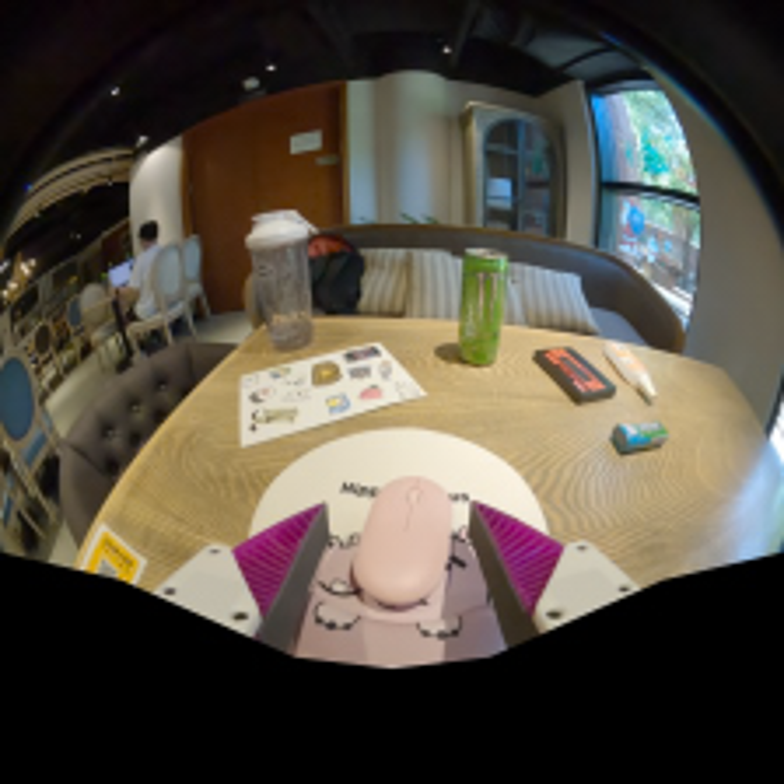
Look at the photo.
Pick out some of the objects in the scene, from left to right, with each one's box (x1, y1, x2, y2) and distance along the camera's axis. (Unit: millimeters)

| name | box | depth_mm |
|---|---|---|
| white sticker sheet | [238, 343, 427, 448] | 373 |
| clear plastic bottle | [245, 210, 315, 350] | 363 |
| round white placemat | [248, 427, 550, 536] | 261 |
| black backpack | [308, 234, 364, 315] | 1246 |
| pink computer mouse | [354, 476, 452, 606] | 177 |
| striped pillow | [357, 248, 410, 315] | 1273 |
| striped pillow | [406, 248, 462, 322] | 1134 |
| green beverage can | [458, 248, 508, 364] | 339 |
| striped pillow | [511, 262, 598, 336] | 1039 |
| black red cassette tape | [532, 346, 616, 402] | 364 |
| white tube | [606, 343, 658, 402] | 391 |

